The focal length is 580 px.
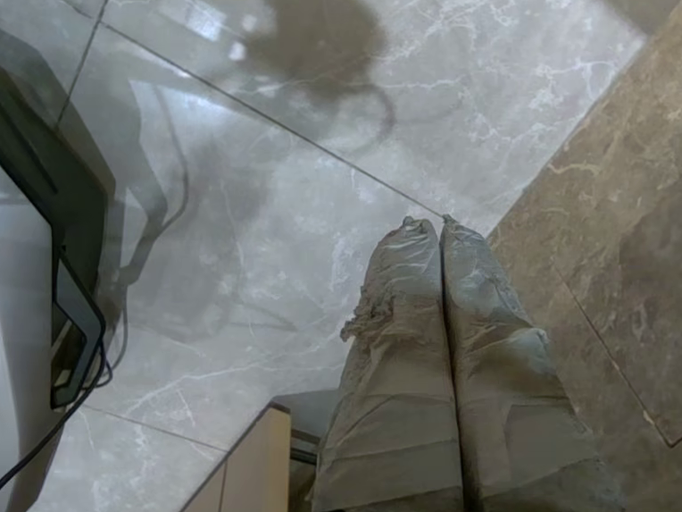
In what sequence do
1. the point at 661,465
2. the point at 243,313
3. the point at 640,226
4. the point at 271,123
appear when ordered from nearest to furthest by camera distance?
the point at 661,465, the point at 640,226, the point at 271,123, the point at 243,313

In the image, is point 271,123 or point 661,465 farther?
point 271,123

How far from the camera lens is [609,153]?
0.677 meters

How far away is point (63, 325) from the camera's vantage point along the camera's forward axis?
2.049ft

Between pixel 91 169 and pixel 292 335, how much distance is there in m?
0.373

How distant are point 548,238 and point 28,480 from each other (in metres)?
0.709

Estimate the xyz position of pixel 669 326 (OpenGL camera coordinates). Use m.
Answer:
(0.302, -0.065, -0.500)

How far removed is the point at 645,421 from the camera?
1.571 feet

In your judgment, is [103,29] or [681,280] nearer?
[681,280]

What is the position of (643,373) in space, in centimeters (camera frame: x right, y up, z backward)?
(27.9, -10.8, -50.4)

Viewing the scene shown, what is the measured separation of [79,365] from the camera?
0.659 meters

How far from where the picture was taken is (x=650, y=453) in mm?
461

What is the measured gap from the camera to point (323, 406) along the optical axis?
100.1 cm

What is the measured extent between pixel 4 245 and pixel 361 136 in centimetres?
41.7

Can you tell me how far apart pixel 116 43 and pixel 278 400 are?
1.951 feet

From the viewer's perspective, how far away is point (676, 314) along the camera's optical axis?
50.0 cm

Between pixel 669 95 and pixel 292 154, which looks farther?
pixel 292 154

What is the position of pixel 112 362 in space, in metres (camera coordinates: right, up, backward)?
(-0.355, -0.167, -0.923)

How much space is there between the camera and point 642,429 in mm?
479

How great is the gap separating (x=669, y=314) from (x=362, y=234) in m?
0.435

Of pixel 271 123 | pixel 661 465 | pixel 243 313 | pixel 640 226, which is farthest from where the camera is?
pixel 243 313

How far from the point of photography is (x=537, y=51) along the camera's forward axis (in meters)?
0.696

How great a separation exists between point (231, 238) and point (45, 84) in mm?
287
